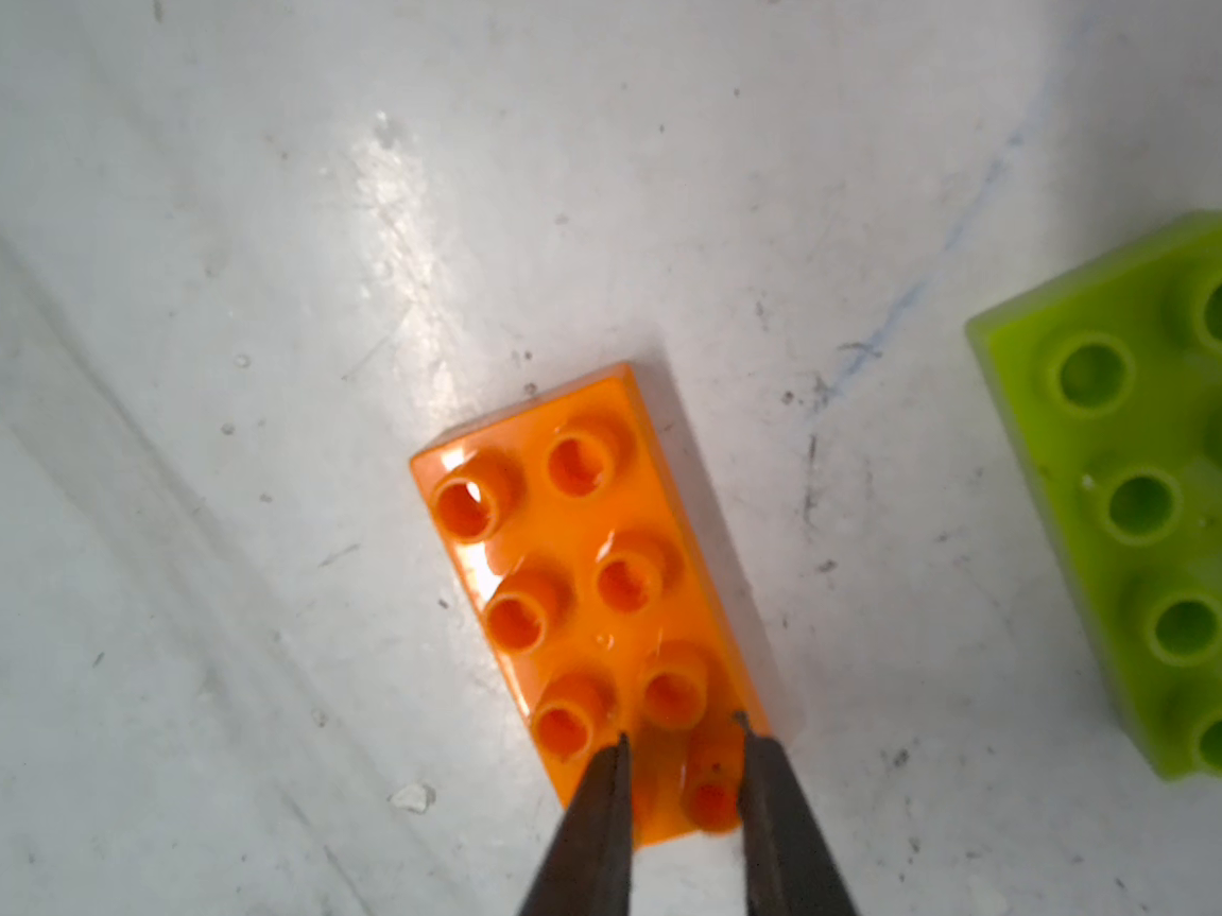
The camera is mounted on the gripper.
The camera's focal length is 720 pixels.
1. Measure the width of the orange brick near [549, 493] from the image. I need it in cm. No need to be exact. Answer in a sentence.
A grasp on the orange brick near [549, 493] requires a jaw opening of about 3 cm.
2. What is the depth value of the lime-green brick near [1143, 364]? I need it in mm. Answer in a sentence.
The range from the camera to the lime-green brick near [1143, 364] is 84 mm.
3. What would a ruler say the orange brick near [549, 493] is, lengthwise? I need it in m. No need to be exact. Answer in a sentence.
From one end to the other, the orange brick near [549, 493] is roughly 0.06 m.
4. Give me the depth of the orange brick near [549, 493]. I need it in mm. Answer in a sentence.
Seen from the camera, the orange brick near [549, 493] lies at a depth of 94 mm.
